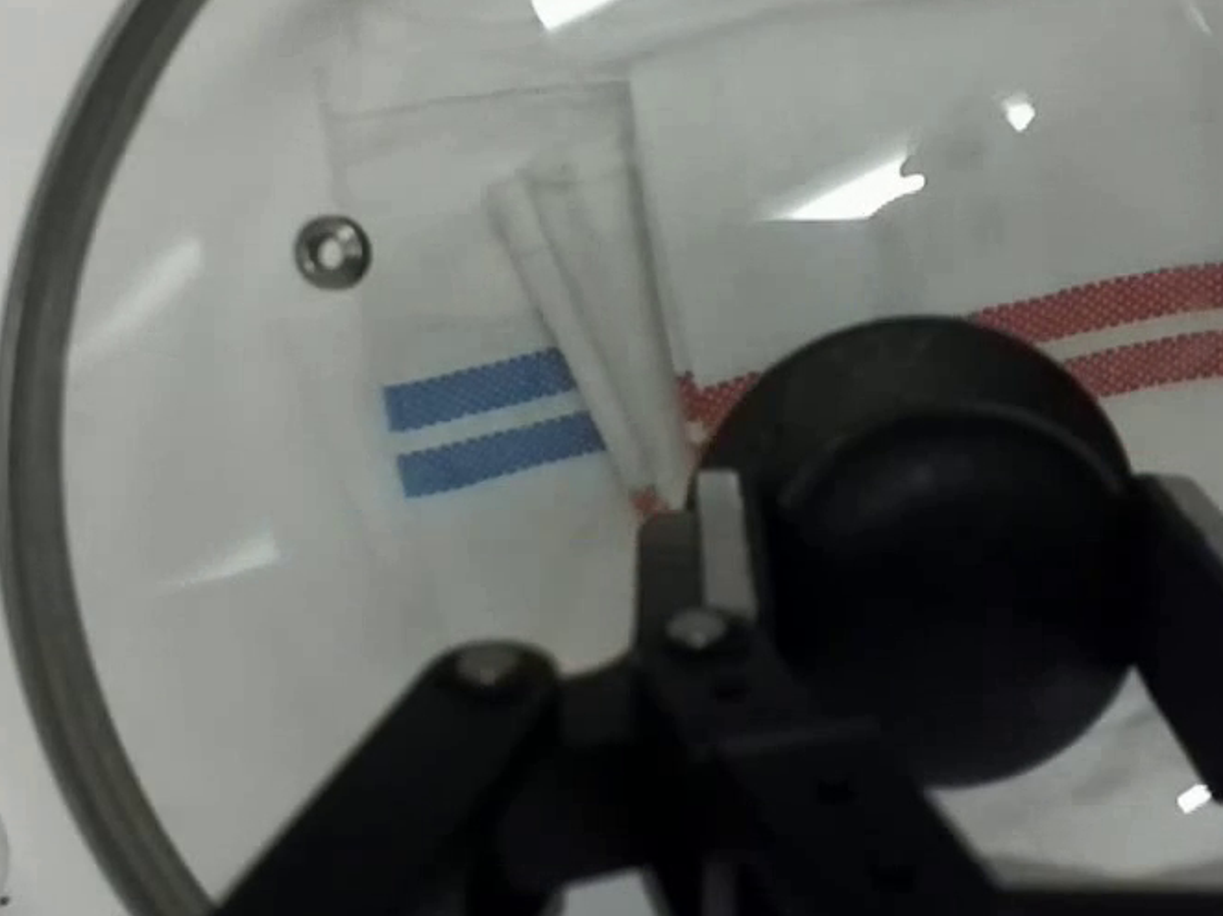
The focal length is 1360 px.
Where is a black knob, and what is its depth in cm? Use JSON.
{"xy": [924, 553], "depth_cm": 15.4}
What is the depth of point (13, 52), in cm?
28.6
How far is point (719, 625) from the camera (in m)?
0.126
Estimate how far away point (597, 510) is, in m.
0.312
